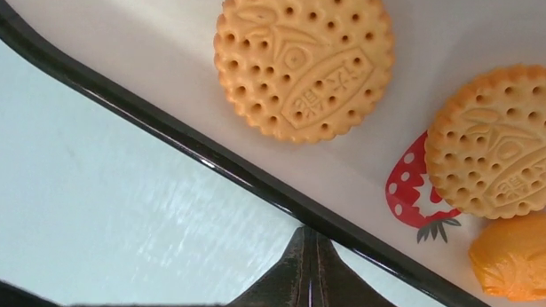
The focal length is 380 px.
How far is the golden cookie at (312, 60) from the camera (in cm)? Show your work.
True size ≈ 4.7 cm
Opposite edges: (215, 60), (392, 60)
Apparent size = 392 − 215 = 177 px
Depth = focal length × true size ÷ apparent size = 380 × 4.7 ÷ 177 = 10.1 cm
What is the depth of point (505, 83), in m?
0.106
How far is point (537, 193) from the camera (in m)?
0.124
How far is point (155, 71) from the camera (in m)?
0.116
